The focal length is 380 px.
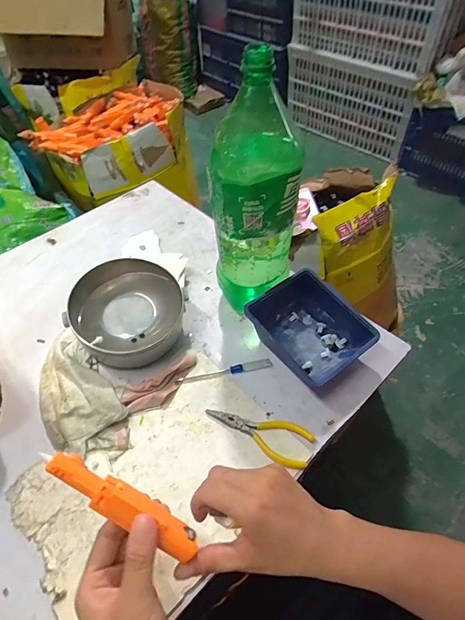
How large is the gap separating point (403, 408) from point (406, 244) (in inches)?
27.10

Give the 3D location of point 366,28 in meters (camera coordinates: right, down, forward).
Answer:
(0.534, -1.120, 1.504)

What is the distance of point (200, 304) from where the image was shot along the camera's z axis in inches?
22.68

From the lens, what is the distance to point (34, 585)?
351mm

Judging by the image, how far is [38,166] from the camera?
1061 millimetres

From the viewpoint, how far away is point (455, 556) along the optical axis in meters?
0.32

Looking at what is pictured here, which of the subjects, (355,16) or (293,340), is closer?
(293,340)

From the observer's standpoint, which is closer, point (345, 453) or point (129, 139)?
point (129, 139)

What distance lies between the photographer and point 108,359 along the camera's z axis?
19.54 inches

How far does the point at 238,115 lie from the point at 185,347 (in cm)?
29.9

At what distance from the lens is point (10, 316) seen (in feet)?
1.87

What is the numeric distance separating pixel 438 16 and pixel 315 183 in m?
0.98

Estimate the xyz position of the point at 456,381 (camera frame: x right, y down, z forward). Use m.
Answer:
(0.698, 0.224, 1.178)

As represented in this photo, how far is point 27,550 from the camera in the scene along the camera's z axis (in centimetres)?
37.0

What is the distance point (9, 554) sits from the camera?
369 mm

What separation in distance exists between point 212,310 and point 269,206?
0.21 metres

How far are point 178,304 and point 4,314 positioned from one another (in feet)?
0.92

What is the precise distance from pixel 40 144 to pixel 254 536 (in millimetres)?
930

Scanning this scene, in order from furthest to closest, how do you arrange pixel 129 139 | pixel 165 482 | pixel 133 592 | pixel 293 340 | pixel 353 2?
pixel 353 2, pixel 129 139, pixel 293 340, pixel 165 482, pixel 133 592

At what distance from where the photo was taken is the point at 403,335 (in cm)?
131.0

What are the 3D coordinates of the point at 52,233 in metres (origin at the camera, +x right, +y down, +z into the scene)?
(-0.327, -0.139, 0.685)

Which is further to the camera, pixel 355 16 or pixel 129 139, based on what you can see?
pixel 355 16

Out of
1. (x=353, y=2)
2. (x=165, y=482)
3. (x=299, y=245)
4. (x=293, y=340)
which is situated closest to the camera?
(x=165, y=482)
